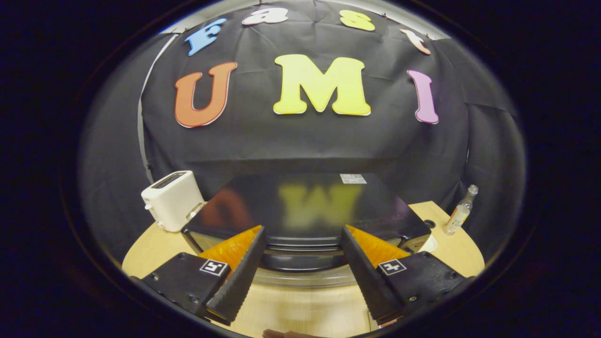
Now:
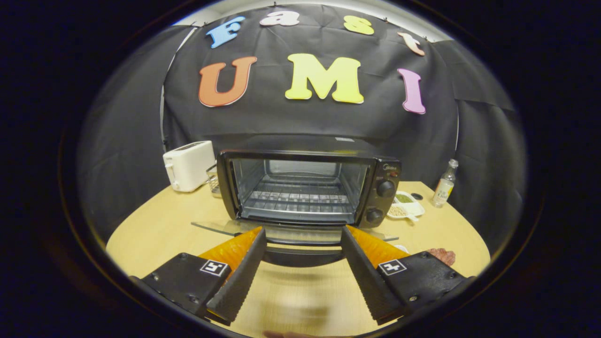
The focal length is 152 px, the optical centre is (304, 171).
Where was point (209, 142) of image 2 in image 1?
[190, 173]
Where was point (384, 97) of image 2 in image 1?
[394, 106]
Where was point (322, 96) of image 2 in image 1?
[320, 109]
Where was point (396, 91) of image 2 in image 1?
[407, 97]
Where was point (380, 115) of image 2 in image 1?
[390, 129]
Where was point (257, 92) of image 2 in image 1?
[240, 106]
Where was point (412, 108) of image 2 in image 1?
[425, 118]
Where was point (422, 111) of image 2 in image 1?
[436, 120]
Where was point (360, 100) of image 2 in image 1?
[367, 111]
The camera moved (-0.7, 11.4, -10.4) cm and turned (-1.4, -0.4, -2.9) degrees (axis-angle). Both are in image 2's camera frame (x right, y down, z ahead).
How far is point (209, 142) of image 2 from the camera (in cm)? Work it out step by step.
Match in image 1: (190, 173)
Lens distortion: too large to triangulate
Depth ≈ 51.8 cm
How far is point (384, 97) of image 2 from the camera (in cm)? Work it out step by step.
Match in image 1: (394, 106)
Lens distortion: too large to triangulate
Depth ≈ 54.8 cm
